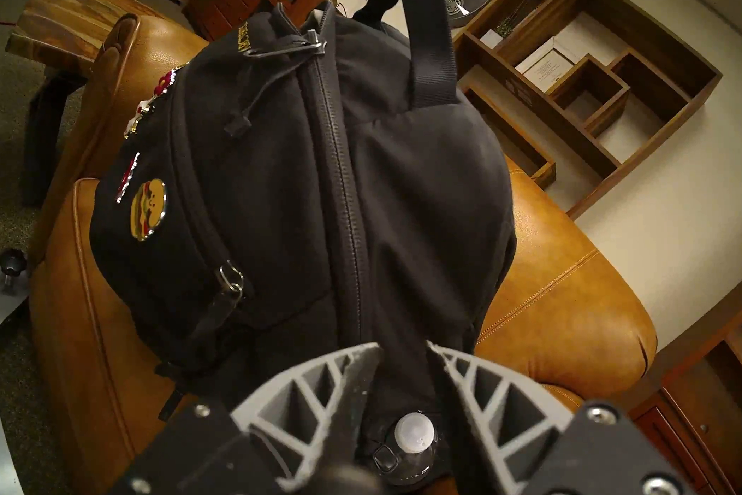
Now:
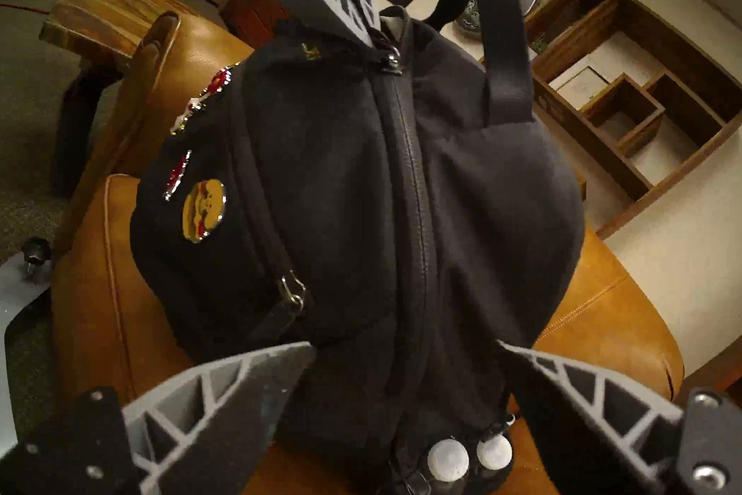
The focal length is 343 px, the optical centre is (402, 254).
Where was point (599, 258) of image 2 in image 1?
[568, 236]
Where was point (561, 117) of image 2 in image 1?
[528, 100]
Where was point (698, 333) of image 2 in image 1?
[674, 303]
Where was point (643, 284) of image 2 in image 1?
[615, 260]
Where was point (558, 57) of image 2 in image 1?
[523, 40]
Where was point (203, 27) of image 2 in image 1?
[163, 27]
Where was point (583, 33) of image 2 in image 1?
[547, 15]
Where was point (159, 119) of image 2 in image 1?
[121, 121]
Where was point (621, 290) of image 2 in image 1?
[590, 265]
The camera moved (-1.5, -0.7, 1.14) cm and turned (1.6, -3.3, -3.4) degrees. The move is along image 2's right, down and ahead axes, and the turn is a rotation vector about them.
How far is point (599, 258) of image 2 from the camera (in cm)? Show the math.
Same point in image 1: (568, 236)
Lens distortion: too large to triangulate
Estimated depth ~ 75.5 cm
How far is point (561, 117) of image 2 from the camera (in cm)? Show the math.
Same point in image 1: (528, 100)
Lens distortion: small
Without the rotation = (528, 100) rotated by (-1.6, 3.3, 3.4) degrees = (558, 116)
Disparity in x = 558 - 561 = -3 px, too small to triangulate
Estimated depth ~ 168.9 cm
